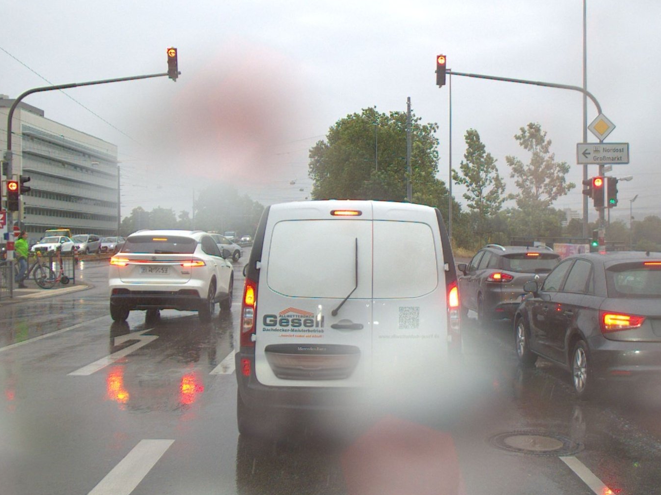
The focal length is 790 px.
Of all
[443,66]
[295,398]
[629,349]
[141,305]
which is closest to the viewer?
[295,398]

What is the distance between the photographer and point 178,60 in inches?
898

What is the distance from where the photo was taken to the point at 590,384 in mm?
7678

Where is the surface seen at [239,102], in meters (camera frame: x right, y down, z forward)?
(-0.65, -1.00, 5.75)

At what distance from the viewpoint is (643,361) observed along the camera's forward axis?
7.08 meters

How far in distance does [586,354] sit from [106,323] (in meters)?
9.27

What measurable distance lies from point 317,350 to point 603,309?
3100mm

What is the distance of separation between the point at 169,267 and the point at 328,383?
9065mm

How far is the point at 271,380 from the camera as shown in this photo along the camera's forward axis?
573 centimetres

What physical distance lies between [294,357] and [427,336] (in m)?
0.98

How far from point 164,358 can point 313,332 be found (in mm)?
8981

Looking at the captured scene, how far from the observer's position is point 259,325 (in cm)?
579

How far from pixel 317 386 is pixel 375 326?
585 millimetres

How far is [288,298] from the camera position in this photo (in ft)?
18.9

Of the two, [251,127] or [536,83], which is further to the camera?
[536,83]

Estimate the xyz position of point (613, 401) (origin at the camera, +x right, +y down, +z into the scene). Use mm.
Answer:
(2605, 1354, 7192)

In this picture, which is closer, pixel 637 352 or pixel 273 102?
pixel 273 102

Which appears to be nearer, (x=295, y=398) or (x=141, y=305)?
(x=295, y=398)

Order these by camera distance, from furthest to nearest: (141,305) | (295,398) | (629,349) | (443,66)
(443,66) > (141,305) > (629,349) > (295,398)

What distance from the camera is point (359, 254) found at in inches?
227

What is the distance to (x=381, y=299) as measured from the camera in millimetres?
5749

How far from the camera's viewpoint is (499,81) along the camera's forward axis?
23212mm

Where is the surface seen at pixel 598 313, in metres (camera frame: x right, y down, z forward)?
(2.56, 0.60, 7.46)
